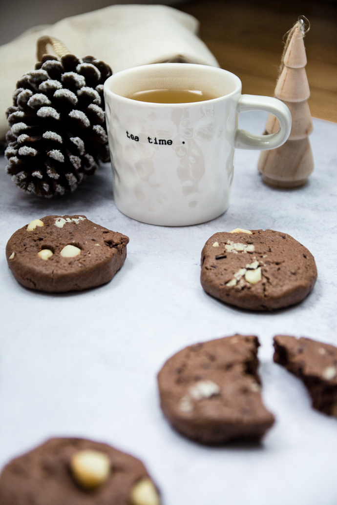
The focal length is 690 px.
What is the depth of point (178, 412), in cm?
31.1
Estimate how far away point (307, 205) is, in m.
0.466
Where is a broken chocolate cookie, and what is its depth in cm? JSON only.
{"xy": [215, 391], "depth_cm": 31.7}
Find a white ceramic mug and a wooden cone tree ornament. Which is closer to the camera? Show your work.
White ceramic mug: pixel (179, 142), depth ≈ 41.0 cm
Wooden cone tree ornament: pixel (295, 99), depth ≈ 45.5 cm
Comparison: 41.0 < 45.5
Closer to the camera: white ceramic mug
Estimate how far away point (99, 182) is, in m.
0.497
